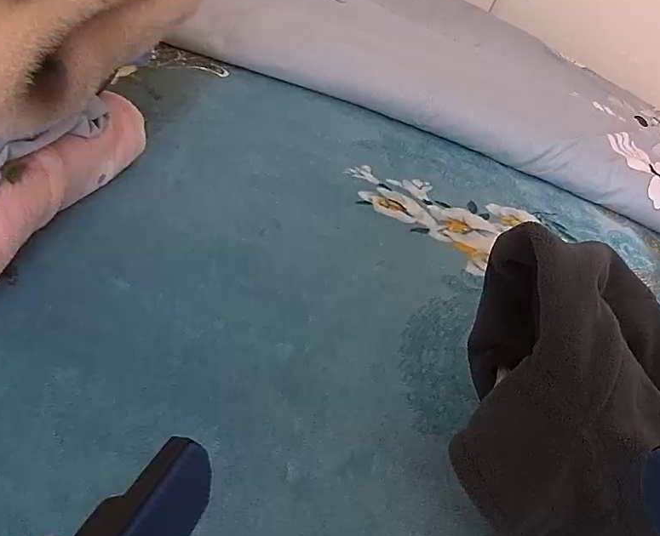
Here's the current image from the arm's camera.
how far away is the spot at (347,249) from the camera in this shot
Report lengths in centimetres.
About 39.2 centimetres
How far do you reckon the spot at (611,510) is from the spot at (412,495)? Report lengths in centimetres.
About 10.3 centimetres
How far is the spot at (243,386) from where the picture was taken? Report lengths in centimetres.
About 26.8 centimetres
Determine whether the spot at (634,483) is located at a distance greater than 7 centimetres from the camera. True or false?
True
